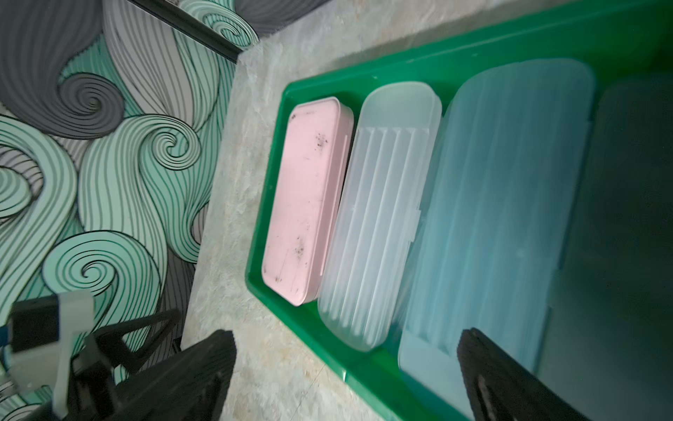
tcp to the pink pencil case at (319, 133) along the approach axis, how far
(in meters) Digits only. 0.195
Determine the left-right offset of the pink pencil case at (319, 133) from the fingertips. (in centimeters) left by 2.3
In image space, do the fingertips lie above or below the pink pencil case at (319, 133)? below
